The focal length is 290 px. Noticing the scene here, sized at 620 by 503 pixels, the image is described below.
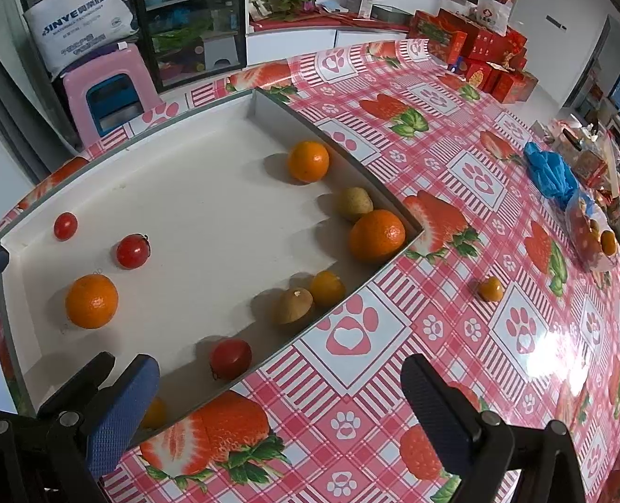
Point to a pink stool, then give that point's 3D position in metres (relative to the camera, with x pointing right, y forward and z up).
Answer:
[108, 92], at (-0.698, 0.731, 0.603)

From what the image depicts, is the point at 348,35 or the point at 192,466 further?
the point at 348,35

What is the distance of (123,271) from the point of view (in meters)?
0.176

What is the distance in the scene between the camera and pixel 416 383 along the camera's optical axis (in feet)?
0.295

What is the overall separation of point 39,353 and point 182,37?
4.666ft

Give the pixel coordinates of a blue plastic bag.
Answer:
(550, 173)

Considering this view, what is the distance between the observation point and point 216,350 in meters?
0.149

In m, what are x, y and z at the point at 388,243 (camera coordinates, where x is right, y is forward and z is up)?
(0.051, 0.181, 0.006)

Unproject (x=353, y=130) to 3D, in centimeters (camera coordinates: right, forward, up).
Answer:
(4.9, 29.0, 13.1)

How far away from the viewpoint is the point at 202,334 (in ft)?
0.547

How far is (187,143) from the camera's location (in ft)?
0.798

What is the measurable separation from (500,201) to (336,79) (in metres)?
0.257

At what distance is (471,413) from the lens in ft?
0.215

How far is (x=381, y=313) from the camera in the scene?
0.195 m

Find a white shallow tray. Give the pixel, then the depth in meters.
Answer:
[202,217], 0.208 meters

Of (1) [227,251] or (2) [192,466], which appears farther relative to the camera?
(1) [227,251]

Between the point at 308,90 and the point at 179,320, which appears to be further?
the point at 308,90

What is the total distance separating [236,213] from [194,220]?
3.3cm

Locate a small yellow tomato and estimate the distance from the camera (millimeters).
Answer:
(327, 288), 174 millimeters

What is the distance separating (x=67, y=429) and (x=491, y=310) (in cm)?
27.7

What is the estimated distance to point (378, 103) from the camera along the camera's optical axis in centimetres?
32.9
